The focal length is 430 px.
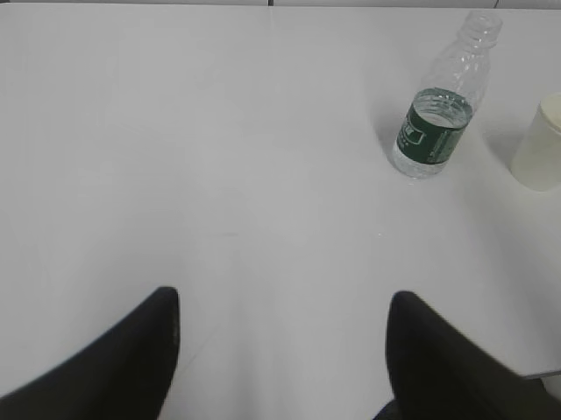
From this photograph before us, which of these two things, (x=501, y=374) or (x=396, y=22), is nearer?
(x=501, y=374)

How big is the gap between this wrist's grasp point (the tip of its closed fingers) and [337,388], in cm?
22.6

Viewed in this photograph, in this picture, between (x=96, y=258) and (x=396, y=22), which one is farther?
(x=396, y=22)

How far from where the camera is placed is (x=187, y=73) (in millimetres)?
550

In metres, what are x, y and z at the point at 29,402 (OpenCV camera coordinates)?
(-0.039, 0.032, 0.067)

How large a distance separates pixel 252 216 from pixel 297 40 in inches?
12.63

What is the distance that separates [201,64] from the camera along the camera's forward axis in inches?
22.26

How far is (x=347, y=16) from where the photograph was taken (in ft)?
2.181

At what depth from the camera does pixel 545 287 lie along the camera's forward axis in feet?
1.230

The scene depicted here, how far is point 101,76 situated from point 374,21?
402mm

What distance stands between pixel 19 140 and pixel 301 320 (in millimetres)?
351

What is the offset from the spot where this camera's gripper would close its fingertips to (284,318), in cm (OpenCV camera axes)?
(0.1, 6.6, 22.6)

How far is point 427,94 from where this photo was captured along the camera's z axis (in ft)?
1.300

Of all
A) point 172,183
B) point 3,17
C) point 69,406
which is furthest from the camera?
point 3,17

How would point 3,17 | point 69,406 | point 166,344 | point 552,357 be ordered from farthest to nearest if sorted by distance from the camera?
1. point 3,17
2. point 552,357
3. point 166,344
4. point 69,406

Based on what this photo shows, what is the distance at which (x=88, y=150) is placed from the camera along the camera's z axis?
454 millimetres

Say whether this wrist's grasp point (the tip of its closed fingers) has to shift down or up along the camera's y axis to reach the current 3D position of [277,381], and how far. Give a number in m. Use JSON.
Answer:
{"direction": "down", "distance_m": 0.103}

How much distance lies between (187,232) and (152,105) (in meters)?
0.190

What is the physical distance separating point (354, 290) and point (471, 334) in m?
0.096

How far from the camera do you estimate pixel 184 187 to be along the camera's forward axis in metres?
0.428

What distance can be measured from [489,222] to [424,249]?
7.8cm

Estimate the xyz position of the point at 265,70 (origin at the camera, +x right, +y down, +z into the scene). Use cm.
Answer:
(-2.0, -16.4, 56.4)

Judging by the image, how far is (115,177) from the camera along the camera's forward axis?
1.417 ft

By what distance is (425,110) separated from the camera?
0.402 metres

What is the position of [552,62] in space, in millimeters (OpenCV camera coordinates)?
(379, -186, 607)

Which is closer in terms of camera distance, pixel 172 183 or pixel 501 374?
pixel 501 374

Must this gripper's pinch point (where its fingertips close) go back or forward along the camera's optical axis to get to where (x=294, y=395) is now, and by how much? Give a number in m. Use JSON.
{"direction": "forward", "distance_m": 0.190}
